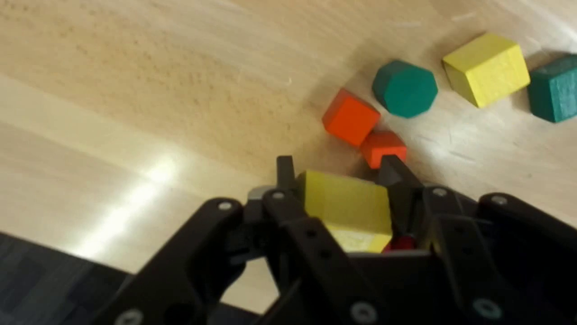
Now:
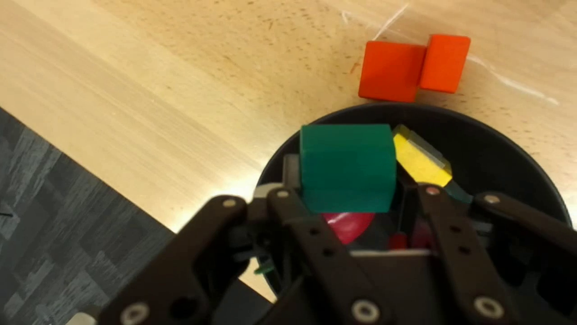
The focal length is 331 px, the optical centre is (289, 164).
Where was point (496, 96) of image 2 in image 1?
[451, 166]
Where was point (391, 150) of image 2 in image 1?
moved
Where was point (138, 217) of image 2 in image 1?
[31, 257]
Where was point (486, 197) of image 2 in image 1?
on the gripper
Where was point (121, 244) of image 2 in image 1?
[12, 292]
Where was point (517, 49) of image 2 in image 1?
[463, 139]
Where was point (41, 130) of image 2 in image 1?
[17, 232]
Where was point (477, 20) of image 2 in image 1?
[439, 123]
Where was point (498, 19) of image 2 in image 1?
[452, 122]
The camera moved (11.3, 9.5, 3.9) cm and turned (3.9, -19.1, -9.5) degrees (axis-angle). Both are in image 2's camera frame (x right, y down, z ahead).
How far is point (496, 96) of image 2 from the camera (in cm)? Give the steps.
In image 1: (451, 166)
Lens distortion: small
Corrected for the turn = (451, 166) rotated by (-3.9, 19.1, 9.5) degrees = (618, 238)
Parallax in y = 238 - 96 = 142 px
Pixels from centre = 238 - 164 = 74 px
Depth = (focal length * move down - pixels from centre * move ahead) / parallax = (331 * 9.5 - 74 * 3.9) / 142 = (3144.5 - 288.6) / 142 = 2855.9 / 142 = 20.1 cm
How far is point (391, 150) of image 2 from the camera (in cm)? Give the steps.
In image 1: it moved, so can't triangulate
Depth by eye ~ 14.7 cm
